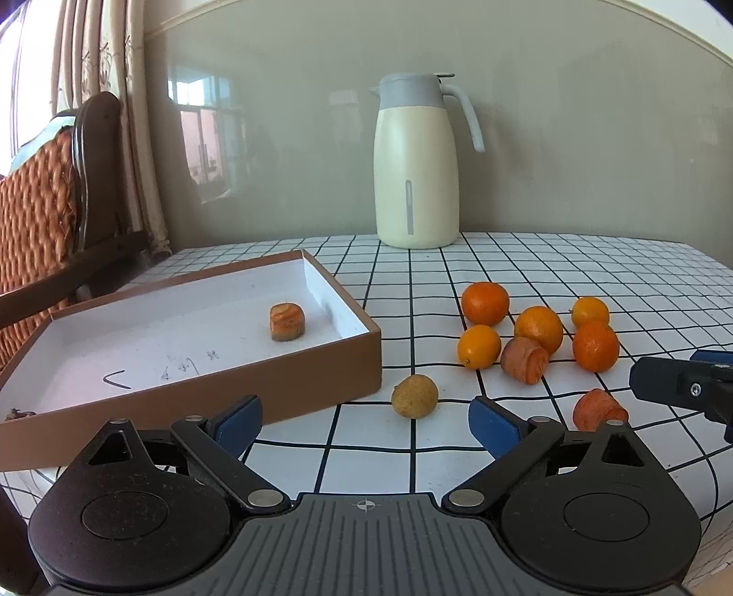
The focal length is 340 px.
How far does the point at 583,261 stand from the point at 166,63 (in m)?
0.892

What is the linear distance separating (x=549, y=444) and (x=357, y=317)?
0.546ft

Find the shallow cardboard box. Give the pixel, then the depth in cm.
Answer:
[348,362], 20.1 cm

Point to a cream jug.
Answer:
(416, 169)

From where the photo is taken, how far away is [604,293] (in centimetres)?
32.9

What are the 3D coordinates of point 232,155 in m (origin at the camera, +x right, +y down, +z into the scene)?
(-0.265, -0.321, 0.588)

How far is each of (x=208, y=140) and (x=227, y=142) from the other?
0.150ft

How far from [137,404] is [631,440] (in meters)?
0.221

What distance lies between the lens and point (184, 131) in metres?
0.568

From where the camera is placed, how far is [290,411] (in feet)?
0.656

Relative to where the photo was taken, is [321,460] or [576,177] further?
[576,177]

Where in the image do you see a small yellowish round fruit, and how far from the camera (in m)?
[415, 396], 0.186 m

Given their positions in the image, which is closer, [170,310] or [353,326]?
[353,326]

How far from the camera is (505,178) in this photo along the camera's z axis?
0.553 metres

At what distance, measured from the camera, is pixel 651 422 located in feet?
0.515

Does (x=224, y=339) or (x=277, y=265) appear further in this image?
(x=277, y=265)

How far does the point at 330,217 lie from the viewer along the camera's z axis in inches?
24.67

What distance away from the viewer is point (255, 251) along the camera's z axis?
56.0cm

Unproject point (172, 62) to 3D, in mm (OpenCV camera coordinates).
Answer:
(-420, -551, 494)

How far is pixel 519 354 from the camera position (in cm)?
20.7
